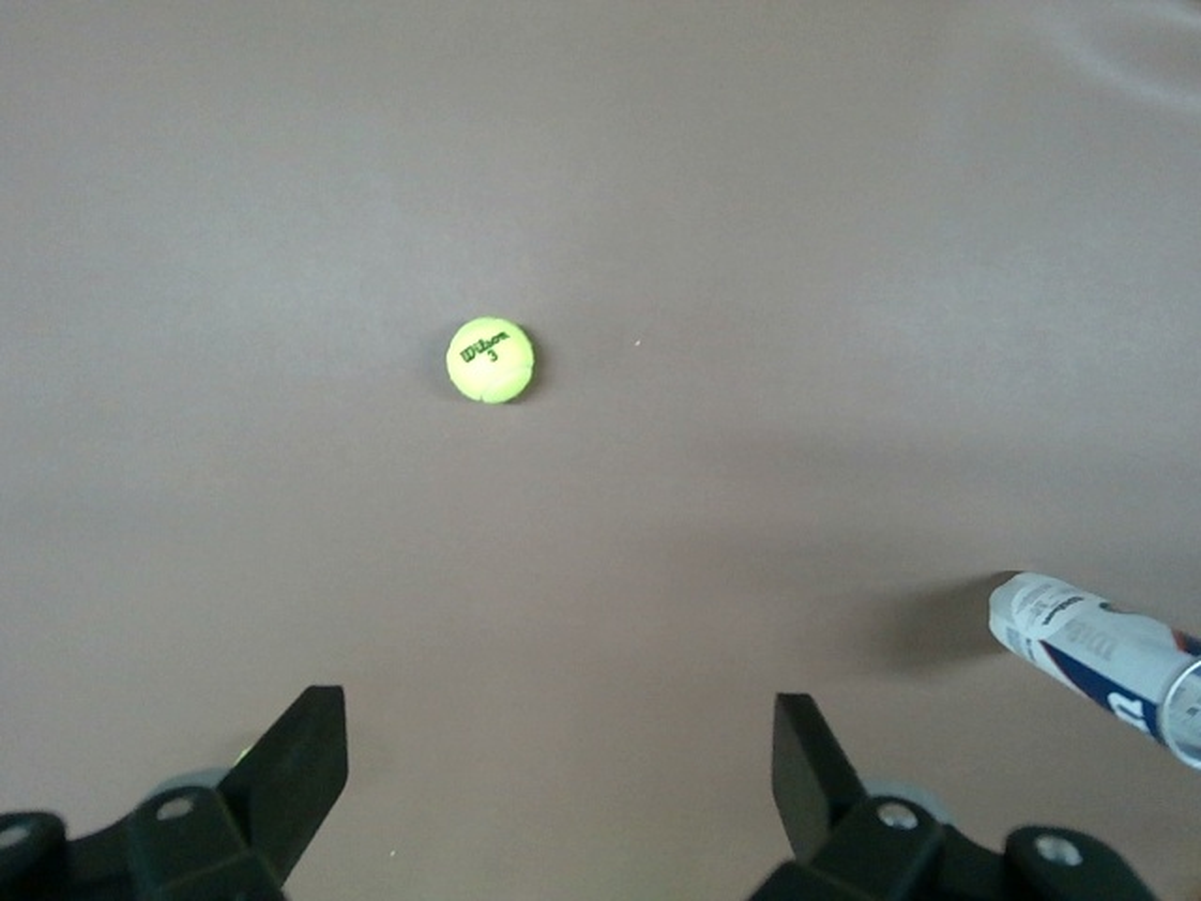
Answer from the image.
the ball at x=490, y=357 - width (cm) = 6.8
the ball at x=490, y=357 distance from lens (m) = 0.568
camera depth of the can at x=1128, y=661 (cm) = 49.6
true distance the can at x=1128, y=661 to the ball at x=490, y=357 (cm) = 50.5
